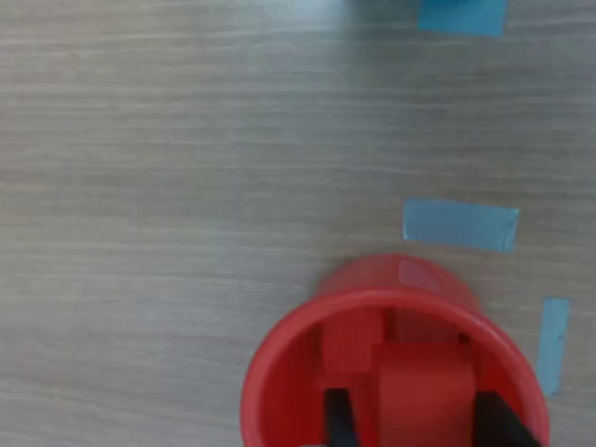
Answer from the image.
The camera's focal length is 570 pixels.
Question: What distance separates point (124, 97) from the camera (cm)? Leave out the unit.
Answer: 25.0

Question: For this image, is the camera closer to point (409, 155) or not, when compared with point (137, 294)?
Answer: yes

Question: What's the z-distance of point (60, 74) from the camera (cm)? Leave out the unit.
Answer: 25.3

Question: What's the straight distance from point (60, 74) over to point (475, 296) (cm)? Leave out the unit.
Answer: 20.3

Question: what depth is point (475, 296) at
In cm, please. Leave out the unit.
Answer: 23.8

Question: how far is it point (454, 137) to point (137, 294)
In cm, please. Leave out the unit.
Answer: 16.0

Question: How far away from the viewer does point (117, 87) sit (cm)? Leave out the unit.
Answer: 24.9

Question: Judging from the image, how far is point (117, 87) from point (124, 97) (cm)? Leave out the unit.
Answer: 0.5

